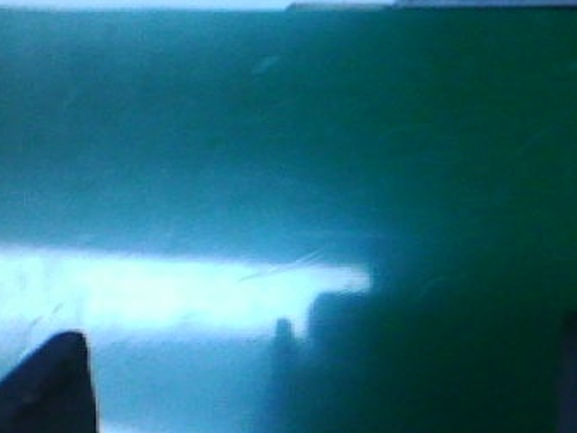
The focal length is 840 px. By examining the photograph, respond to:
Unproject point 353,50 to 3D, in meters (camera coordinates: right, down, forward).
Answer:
(0.019, -0.049, 0.246)

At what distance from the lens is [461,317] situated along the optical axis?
9.22 inches

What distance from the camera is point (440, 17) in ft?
0.800

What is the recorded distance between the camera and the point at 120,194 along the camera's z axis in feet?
0.813

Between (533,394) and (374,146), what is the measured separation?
81 millimetres

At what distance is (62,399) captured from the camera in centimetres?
10.1

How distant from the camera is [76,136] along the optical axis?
25.1cm

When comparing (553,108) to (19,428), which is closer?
(19,428)

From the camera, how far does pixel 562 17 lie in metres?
0.240

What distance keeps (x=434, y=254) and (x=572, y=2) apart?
3.30 inches

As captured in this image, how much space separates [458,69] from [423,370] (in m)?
0.086

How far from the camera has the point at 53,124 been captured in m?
0.252

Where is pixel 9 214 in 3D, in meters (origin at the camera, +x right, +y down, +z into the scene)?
(-0.081, -0.001, 0.250)

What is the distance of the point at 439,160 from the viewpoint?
240 mm

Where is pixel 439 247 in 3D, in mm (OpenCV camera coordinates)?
(42, 9, 237)

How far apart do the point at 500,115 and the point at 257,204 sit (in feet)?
0.245

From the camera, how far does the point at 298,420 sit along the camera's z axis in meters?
0.235

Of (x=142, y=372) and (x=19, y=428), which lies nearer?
(x=19, y=428)

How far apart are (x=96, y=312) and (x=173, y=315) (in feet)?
0.073

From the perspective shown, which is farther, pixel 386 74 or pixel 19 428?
pixel 386 74
